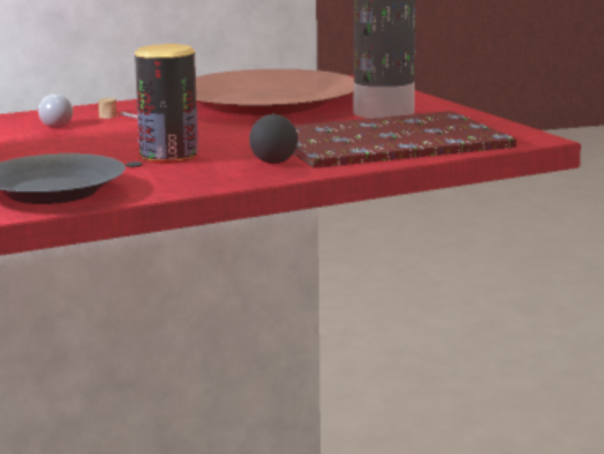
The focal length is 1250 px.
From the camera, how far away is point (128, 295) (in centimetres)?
197.0

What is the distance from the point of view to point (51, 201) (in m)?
1.205

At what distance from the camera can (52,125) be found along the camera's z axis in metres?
1.516

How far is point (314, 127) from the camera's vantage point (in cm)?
146.9

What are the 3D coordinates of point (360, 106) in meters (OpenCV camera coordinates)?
(0.073, -0.151, 1.562)

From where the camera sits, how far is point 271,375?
2127mm

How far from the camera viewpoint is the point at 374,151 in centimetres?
135.1

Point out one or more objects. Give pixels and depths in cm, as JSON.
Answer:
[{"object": "bottle", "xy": [384, 10], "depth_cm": 151.1}, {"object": "book", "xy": [395, 138], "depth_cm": 140.8}, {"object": "ball", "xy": [55, 111], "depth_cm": 150.6}]

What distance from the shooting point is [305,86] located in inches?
67.62

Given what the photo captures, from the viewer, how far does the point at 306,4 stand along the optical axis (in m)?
1.973

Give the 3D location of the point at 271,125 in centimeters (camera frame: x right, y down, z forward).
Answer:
(-3.3, -10.7, 131.8)
